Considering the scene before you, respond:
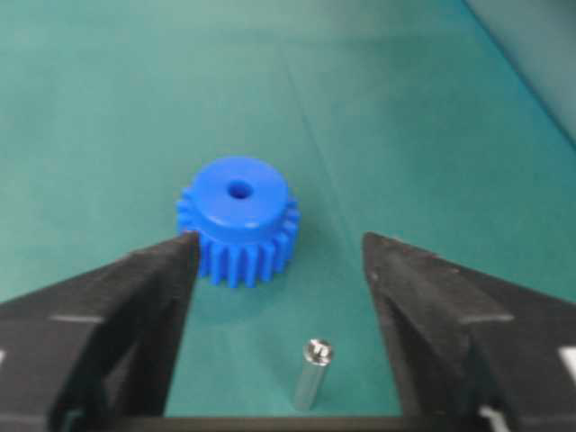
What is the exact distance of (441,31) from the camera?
50.1cm

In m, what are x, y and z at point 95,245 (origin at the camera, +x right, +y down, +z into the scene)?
(-0.103, 0.011, 0.320)

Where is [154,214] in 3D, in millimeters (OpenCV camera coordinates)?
(-75, -6, 338)

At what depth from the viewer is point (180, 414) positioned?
266 mm

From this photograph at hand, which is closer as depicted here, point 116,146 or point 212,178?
point 212,178

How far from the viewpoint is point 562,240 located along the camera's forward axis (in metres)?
0.36

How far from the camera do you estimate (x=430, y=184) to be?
0.38 metres

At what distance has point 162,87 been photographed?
0.41 metres

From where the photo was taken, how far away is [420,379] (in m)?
0.12

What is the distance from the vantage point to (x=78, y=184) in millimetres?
346

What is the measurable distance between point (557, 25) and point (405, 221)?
21.6 centimetres

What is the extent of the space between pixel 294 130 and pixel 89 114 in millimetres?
137

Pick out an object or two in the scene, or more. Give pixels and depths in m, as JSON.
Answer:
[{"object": "shaft", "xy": [312, 373], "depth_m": 0.244}, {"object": "gear", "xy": [238, 220], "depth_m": 0.286}]

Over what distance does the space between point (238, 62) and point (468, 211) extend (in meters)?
0.20

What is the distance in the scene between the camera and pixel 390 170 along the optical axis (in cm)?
38.4

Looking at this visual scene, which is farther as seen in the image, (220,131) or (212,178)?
(220,131)

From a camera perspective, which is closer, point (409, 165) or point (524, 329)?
point (524, 329)
